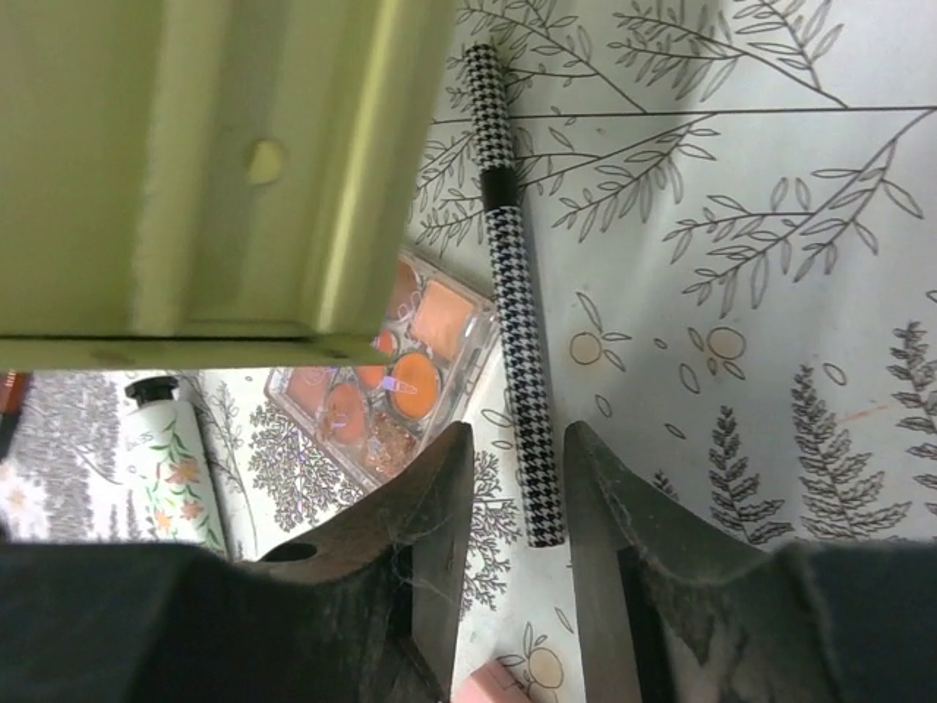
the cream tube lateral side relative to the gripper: left
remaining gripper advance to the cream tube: 4.2 cm
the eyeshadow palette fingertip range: 5.9 cm
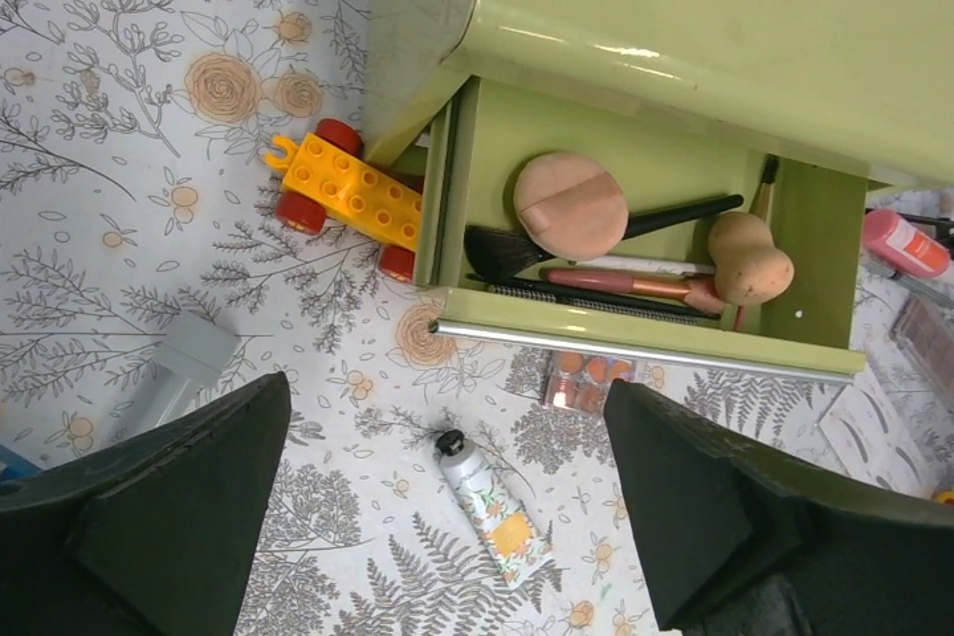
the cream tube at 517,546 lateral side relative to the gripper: right
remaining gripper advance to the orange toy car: 17.2 cm
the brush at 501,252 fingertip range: 13.5 cm
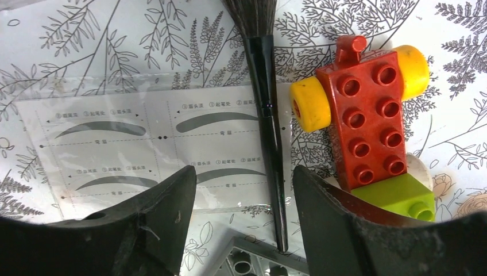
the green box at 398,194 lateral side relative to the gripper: right
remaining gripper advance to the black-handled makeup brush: 3.7 cm
